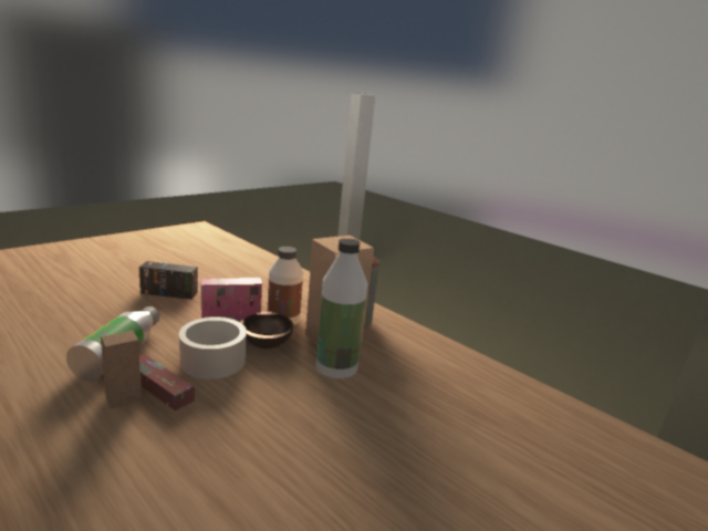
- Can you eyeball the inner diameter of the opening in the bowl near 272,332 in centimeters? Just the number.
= 7.7
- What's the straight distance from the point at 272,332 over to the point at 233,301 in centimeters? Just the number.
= 8.4
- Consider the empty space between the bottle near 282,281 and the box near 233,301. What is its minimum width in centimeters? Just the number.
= 1.2
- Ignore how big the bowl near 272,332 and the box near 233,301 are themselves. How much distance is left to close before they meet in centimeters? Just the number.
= 2.6
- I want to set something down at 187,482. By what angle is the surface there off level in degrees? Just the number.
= 0
